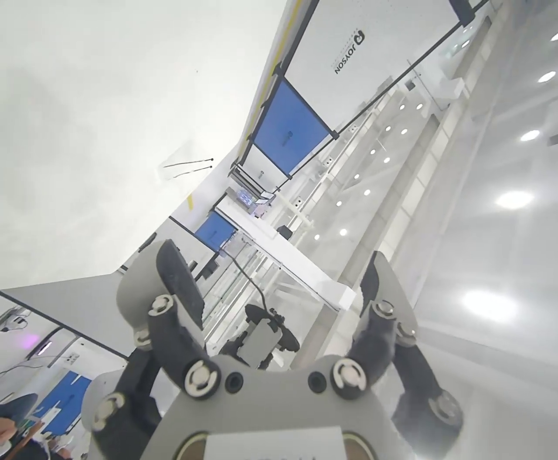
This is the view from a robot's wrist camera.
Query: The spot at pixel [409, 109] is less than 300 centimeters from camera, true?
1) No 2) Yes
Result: 1) No
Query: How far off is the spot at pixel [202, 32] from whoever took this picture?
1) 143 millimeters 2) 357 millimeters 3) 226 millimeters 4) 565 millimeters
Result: 3) 226 millimeters
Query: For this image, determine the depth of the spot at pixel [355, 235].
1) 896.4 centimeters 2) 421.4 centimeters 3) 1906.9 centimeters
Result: 2) 421.4 centimeters
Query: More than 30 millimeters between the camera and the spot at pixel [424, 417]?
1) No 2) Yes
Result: 2) Yes
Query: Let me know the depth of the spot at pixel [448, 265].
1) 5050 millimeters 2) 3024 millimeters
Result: 2) 3024 millimeters
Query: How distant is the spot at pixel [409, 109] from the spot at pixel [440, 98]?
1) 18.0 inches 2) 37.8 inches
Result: 2) 37.8 inches
